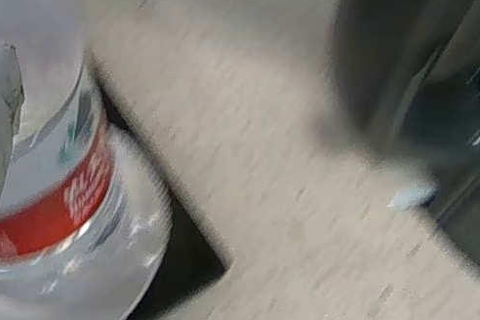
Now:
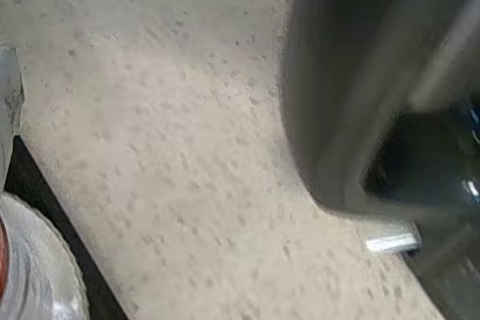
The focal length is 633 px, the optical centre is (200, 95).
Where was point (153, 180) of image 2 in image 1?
[212, 120]
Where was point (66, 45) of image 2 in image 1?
[134, 13]
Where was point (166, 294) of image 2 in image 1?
[226, 208]
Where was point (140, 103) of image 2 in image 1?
[198, 60]
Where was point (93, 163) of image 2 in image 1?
[161, 107]
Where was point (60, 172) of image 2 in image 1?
[135, 113]
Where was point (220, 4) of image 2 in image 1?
out of view
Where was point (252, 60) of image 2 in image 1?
[291, 27]
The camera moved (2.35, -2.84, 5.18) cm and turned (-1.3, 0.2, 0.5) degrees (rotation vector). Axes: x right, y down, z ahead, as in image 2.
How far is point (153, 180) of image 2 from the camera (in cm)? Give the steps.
In image 1: (212, 120)
Lens distortion: small
With the camera's turn undone = (212, 120) rotated by (1.3, -0.2, -0.5) degrees = (210, 106)
Disparity in y = 106 − 180 = -74 px
Pixels from centre = 106 − 95 = 11 px
Depth = (focal length × move down − pixels from centre × move ahead) ÷ disparity = (633 × (-2.84) − 11 × 5.18) ÷ (-74) = (-1797.72 − 56.98) ÷ (-74) = -1854.7 ÷ (-74) = 25.1 cm
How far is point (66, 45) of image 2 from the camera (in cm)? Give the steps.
In image 1: (134, 13)
Lens distortion: small
With the camera's turn undone = (134, 13) rotated by (1.3, -0.2, -0.5) degrees = (131, -1)
Disparity in x = 131 − 66 = 65 px
Pixels from centre = 131 − 200 = -69 px
Depth = (focal length × move right − pixels from centre × move ahead) ÷ disparity = (633 × 2.35 − (-69) × 5.18) ÷ 65 = (1487.55 − (-357.42)) ÷ 65 = 1844.97 ÷ 65 = 28.4 cm
